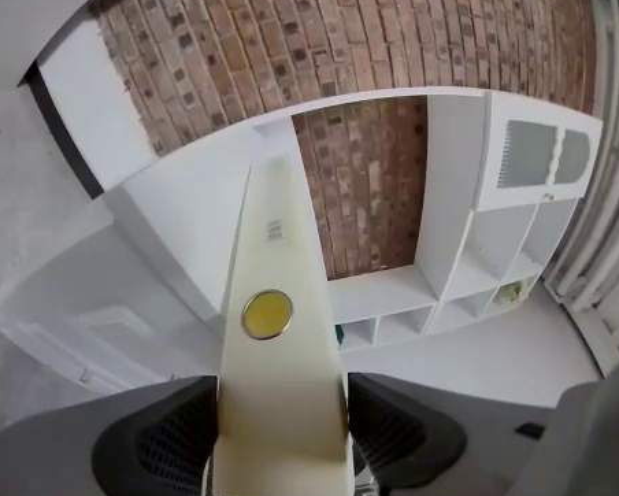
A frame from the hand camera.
How far away from the viewer does point [380, 119] sit? [centimeters]
=> 62.8 centimeters
Order point [410, 337] and the board at pixel [271, 373] by distance to the camera: which is closest?
=> the board at pixel [271, 373]
How far does the board at pixel [271, 373] sit from point [170, 144]? [centimeters]
=> 80.6 centimeters
